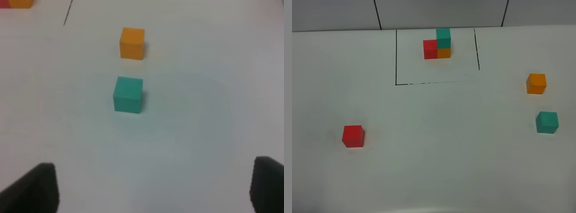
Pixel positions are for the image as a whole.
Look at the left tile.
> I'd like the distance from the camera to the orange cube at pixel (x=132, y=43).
0.480 metres
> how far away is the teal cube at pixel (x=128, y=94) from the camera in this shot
0.404 metres
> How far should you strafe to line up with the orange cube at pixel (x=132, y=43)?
left by 0.009 metres
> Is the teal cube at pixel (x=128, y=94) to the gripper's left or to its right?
left
